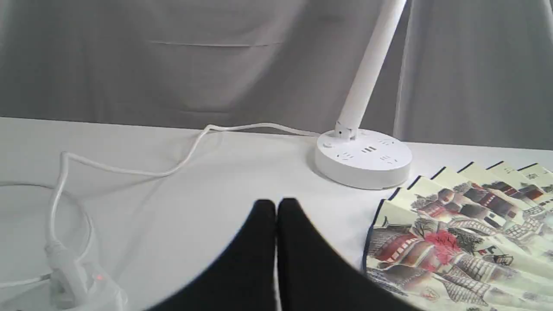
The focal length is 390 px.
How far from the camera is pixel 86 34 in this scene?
145.2 cm

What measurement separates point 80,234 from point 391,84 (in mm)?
1244

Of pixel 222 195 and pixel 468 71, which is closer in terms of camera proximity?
pixel 222 195

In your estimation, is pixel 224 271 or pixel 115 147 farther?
pixel 115 147

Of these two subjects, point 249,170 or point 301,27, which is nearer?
point 249,170

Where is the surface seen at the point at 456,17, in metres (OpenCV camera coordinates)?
(0.632, -0.395, 1.342)

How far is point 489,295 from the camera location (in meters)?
0.38

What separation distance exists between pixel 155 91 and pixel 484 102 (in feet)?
4.05

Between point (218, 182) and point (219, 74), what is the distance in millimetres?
994

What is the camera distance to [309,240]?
0.09 m

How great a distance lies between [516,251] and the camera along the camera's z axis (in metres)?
0.44

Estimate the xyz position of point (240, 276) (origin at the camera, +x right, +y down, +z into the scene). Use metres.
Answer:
(-0.006, 0.027, 0.073)

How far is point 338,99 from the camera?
1.50m

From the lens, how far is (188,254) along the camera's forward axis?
1.362 ft

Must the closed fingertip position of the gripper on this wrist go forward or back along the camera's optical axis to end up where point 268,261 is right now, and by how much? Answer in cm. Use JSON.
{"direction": "back", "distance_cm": 4.1}

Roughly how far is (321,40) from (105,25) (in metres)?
0.80

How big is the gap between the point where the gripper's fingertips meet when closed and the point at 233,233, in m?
0.34

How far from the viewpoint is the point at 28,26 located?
4.752 feet

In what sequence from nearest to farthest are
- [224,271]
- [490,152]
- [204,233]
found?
[224,271] < [204,233] < [490,152]

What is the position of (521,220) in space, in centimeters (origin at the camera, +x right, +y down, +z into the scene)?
(32.0, 11.3, 50.3)

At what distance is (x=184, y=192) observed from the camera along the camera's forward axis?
1.717ft

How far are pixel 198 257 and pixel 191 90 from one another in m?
1.17

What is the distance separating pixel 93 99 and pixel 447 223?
1.42 metres

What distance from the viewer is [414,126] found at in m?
1.50

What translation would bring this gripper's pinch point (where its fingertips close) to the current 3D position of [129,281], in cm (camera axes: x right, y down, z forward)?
(-13.9, 11.4, 25.7)

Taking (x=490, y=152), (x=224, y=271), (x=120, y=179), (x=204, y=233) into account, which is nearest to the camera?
(x=224, y=271)

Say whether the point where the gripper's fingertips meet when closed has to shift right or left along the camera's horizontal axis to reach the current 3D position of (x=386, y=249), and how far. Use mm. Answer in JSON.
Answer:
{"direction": "right", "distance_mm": 126}
